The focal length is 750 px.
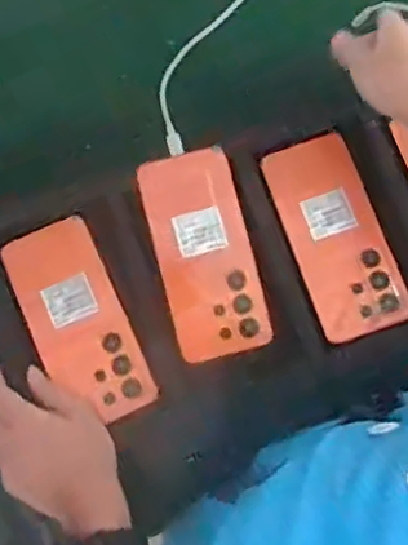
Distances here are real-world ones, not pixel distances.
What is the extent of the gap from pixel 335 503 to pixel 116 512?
213 millimetres

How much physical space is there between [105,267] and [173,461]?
0.164 metres

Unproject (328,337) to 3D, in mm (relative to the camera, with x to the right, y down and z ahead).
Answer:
(102, 52, 635)

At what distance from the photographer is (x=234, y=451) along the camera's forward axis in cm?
61.2

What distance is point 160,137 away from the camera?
623 millimetres

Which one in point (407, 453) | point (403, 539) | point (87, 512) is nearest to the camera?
point (403, 539)

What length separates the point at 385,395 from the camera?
621mm

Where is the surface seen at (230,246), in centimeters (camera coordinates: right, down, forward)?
(2.2, -2.3, 62.8)

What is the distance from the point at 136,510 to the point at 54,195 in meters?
0.261

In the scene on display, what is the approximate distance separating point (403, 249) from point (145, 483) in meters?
0.287

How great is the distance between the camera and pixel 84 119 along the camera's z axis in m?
0.614

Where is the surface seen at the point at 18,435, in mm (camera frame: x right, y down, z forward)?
(-138, 121, 565)

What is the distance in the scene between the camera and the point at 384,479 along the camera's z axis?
0.401 m

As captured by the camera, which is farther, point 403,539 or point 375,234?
point 375,234

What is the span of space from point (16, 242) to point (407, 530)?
39.6 centimetres

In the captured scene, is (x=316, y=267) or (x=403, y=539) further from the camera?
(x=316, y=267)

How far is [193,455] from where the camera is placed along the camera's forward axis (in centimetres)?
61.2

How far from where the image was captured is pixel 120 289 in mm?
627

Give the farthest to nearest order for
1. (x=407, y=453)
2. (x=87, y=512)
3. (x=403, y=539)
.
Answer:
(x=87, y=512) > (x=407, y=453) > (x=403, y=539)

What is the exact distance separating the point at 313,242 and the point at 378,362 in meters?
0.111

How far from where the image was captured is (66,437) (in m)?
0.567

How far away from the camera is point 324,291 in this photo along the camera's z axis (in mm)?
640

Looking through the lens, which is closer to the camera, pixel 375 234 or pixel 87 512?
pixel 87 512
